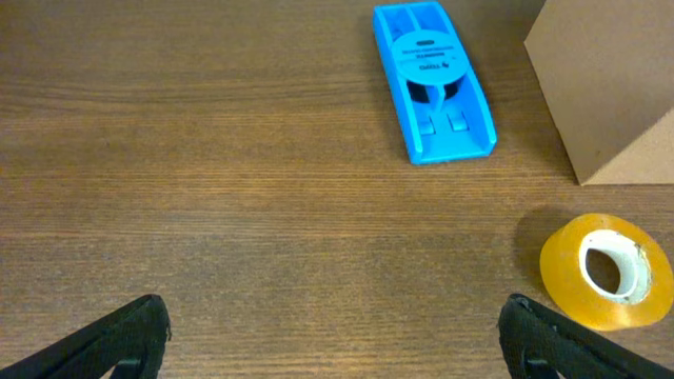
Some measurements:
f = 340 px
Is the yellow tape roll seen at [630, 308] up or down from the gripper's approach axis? down
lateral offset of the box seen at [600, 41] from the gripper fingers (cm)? 15.2 cm right
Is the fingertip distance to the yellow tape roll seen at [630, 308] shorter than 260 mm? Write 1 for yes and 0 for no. 1
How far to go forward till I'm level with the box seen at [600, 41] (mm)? 142 mm
